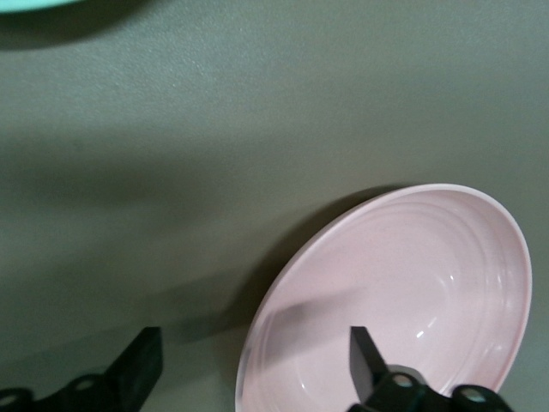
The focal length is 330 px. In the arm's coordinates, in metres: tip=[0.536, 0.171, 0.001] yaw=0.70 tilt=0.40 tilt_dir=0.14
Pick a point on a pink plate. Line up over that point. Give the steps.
Pink plate: at (424, 265)
Spot straight below the gripper: (256, 335)
Offset right in the image ≈ 0.108 m
Offset up in the image ≈ 0.015 m
Image right, in the arm's axes = (cos(yaw), sin(yaw)) = (cos(0.70), sin(0.70)) = (0.765, 0.644)
Image up, in the arm's axes = (-sin(yaw), cos(yaw)) = (-0.644, 0.765)
Move = offset right × image right + offset up × image up = 0.108 × (0.765, 0.644) + 0.015 × (-0.644, 0.765) = (0.073, 0.081) m
Goal = tip + move = (0.536, 0.171) + (0.073, 0.081) = (0.609, 0.252) m
Length of the move = √(0.073² + 0.081²) = 0.109 m
Lined up already (within 0.02 m)? 0.109 ≥ 0.02, so no
